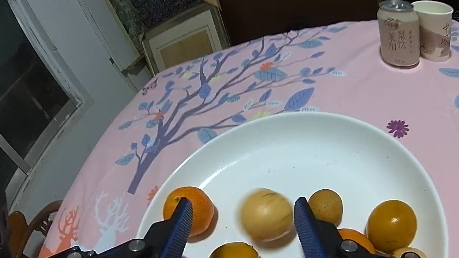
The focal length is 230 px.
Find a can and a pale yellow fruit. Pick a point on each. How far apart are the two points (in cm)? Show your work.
Can: pixel (399, 33), depth ≈ 22.2 cm
Pale yellow fruit: pixel (265, 219), depth ≈ 14.6 cm
Difference across the image ≈ 27.9 cm
Depth difference = 22.2 − 14.6 = 7.6 cm
Total distance = √(difference across the image² + depth difference²) = √(27.9² + 7.6²) = 28.9 cm
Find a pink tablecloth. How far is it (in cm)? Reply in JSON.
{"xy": [352, 86], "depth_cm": 27.2}
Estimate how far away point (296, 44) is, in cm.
40.4
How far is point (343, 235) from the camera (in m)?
0.12
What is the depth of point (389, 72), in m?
0.26
